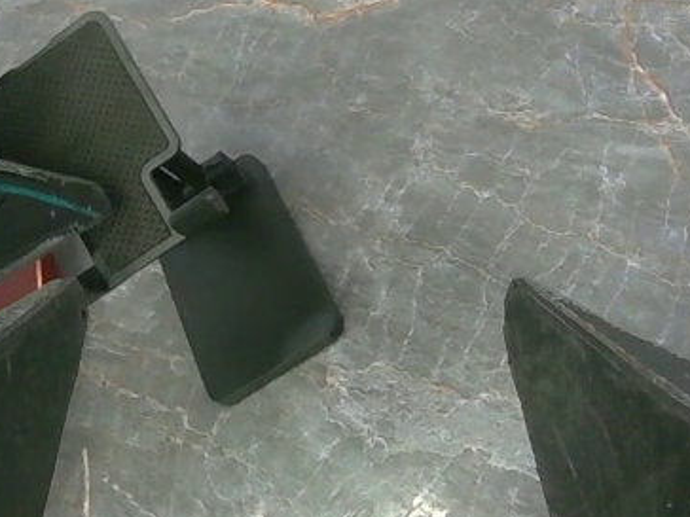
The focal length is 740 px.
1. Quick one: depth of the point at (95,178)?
Around 27.0 centimetres.
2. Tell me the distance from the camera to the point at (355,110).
Around 37.6 centimetres.
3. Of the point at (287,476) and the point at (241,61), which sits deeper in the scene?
The point at (241,61).
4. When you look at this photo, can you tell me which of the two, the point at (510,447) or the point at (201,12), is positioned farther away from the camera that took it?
The point at (201,12).
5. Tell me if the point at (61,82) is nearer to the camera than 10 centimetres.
No.
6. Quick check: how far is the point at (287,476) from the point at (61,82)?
Around 18.5 centimetres.
